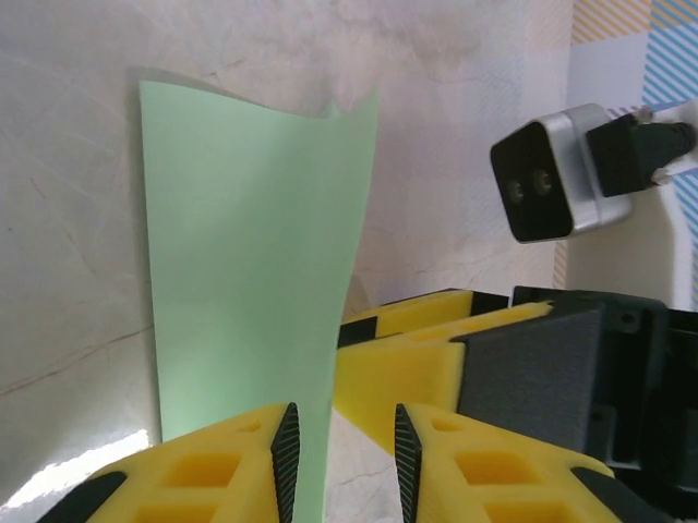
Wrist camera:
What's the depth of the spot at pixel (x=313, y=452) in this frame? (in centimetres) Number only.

16.1

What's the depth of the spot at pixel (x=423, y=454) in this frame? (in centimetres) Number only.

6.8

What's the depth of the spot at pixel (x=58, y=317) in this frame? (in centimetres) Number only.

8.6

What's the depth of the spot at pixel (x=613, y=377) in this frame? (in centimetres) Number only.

11.2

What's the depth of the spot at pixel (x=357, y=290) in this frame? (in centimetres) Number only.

17.6

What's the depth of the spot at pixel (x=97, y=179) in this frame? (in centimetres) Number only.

9.0

